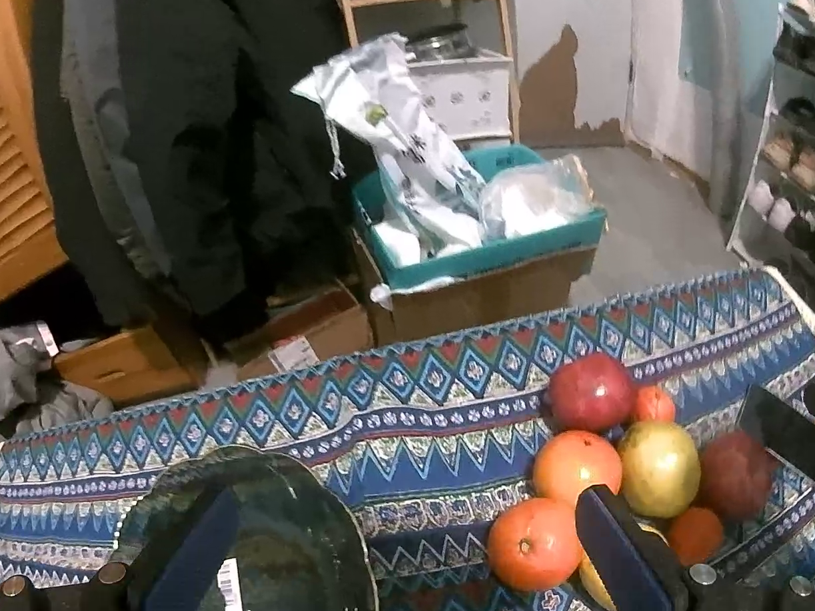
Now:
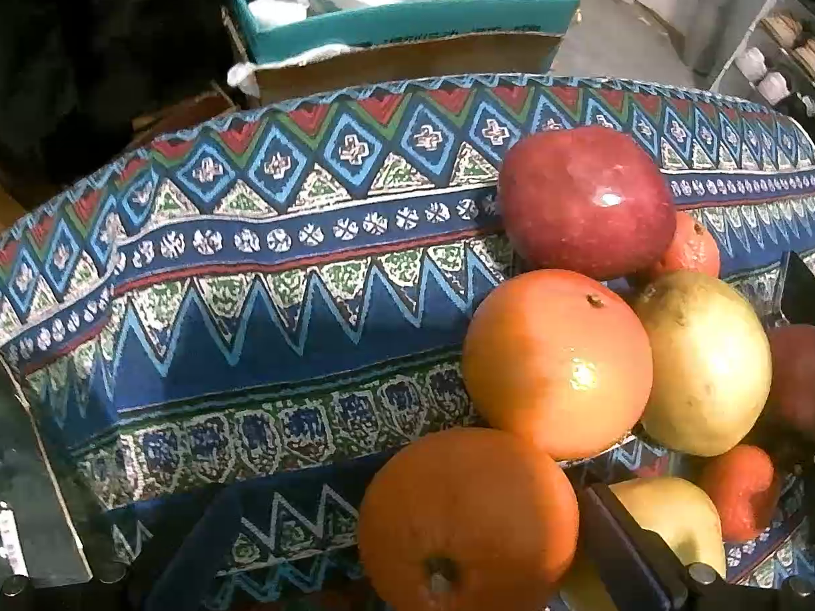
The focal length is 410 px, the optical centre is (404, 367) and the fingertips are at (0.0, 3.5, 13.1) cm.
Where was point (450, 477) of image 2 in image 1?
[529, 509]
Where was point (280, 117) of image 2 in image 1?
[433, 349]
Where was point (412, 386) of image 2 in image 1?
[509, 490]
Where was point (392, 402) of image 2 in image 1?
[500, 497]
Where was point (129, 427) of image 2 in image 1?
[371, 503]
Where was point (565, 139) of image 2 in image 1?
[577, 366]
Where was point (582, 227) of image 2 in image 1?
[584, 410]
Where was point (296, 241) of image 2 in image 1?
[449, 421]
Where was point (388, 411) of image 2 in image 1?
[498, 501]
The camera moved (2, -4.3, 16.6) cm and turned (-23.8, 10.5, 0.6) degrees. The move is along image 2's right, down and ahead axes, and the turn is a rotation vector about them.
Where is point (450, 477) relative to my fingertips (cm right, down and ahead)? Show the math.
Same point in image 1: (529, 509)
Lens distortion: too large to triangulate
Depth ≈ 9.6 cm
Right of the camera = (x − centre x) × depth ÷ focal length = (450 − 404) × 9.6 ÷ 410 = 1.1 cm
Down from the camera = (y − centre y) × depth ÷ focal length = (477 − 367) × 9.6 ÷ 410 = 2.6 cm
Offset = (right, down, depth) − fingertips = (1.1, 2.6, 9.6) − (0.0, 3.5, 13.1) = (1.1, -0.9, -3.5) cm
Between the fingers? maybe
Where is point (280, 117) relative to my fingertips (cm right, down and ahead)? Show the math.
Same point in image 1: (433, 349)
Lens distortion: too large to triangulate
Depth ≈ 16.4 cm
Right of the camera ≈ -6.0 cm
Down from the camera ≈ -12.1 cm
Offset = (right, down, depth) − fingertips = (-6.0, -12.1, 16.4) − (0.0, 3.5, 13.1) = (-6.0, -15.6, 3.3) cm
Between the fingers? no
